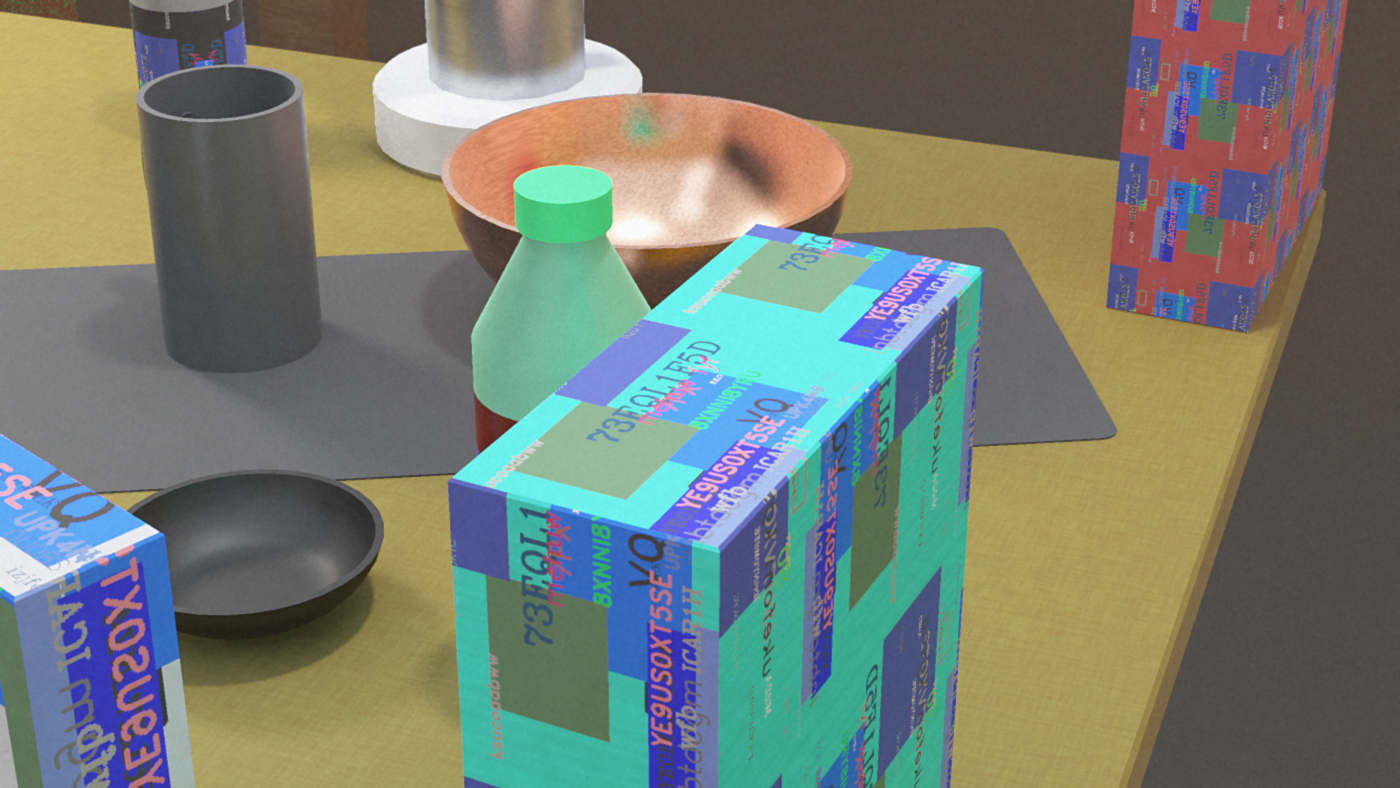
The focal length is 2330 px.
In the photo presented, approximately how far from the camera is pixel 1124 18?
3.673 meters

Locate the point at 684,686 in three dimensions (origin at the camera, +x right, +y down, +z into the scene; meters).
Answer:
(-0.003, 0.062, 0.496)

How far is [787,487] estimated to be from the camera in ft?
1.651

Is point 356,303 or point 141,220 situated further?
point 141,220

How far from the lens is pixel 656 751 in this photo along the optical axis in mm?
507

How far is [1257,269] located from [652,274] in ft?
0.875

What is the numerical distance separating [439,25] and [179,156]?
0.255 meters

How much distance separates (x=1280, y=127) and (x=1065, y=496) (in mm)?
208

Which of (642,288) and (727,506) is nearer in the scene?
(727,506)

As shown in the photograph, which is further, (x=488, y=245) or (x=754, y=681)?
(x=488, y=245)

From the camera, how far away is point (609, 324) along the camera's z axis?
711 millimetres

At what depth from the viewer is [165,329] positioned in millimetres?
973

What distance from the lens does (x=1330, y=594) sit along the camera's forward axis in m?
2.185

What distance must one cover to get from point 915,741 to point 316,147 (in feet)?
2.130

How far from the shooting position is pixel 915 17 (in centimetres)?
367.5

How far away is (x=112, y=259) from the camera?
106.6cm

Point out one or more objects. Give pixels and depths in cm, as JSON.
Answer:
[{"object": "bowl", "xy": [261, 549], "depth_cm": 83.3}]

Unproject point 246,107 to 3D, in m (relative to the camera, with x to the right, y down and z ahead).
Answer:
(-0.190, -0.120, 0.976)
